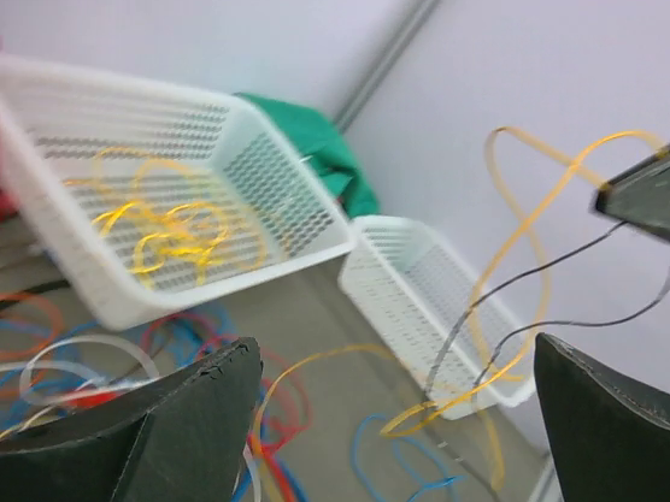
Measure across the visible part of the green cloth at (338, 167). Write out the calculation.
Physical size ≈ 25.1 cm
Edges: (276, 100), (377, 209)
Size in the image = sqrt((377 - 276)^2 + (209 - 100)^2) = 149 px
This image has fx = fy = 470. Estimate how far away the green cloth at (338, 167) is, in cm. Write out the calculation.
Depth = focal length * physical size / size in the image = 470 * 25.1 / 149 = 79.2 cm
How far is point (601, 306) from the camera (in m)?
0.763
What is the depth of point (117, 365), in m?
0.405
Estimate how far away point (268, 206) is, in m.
0.660
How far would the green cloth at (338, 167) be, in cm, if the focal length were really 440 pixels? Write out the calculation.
Depth = focal length * physical size / size in the image = 440 * 25.1 / 149 = 74.1 cm
